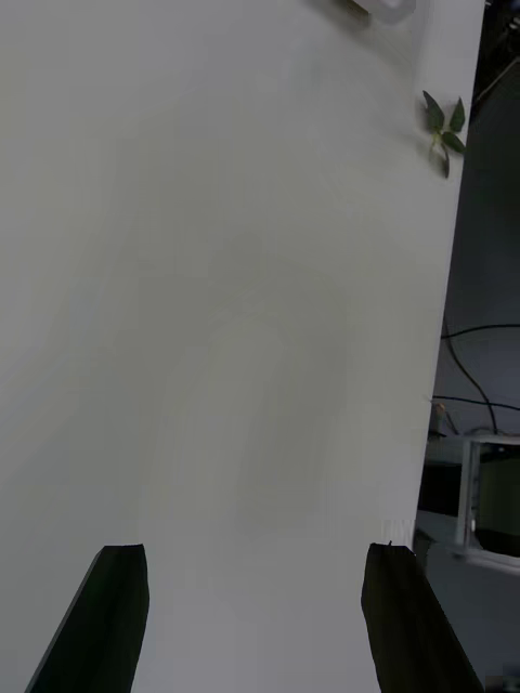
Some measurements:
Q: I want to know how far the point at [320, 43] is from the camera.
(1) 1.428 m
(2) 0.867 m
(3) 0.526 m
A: (3)
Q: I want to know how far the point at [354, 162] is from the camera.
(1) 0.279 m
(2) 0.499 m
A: (2)
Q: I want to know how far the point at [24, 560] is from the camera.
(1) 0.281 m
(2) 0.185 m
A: (1)
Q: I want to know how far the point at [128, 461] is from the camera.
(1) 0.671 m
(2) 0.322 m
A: (2)
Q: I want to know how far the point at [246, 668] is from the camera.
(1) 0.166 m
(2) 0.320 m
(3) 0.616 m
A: (2)
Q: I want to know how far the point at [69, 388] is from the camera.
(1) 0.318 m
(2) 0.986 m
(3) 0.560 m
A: (1)
